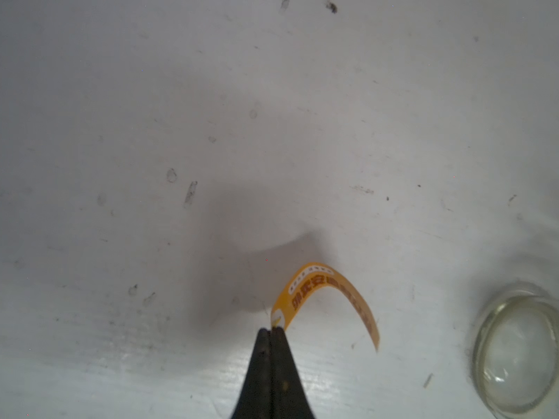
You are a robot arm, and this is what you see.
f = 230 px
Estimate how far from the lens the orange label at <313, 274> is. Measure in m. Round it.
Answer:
~0.12 meters.
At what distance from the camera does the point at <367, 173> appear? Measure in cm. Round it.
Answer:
~12 centimeters.
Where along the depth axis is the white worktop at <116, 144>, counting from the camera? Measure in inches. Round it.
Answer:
~4 inches.
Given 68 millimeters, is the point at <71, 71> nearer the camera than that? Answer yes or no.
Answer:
No.
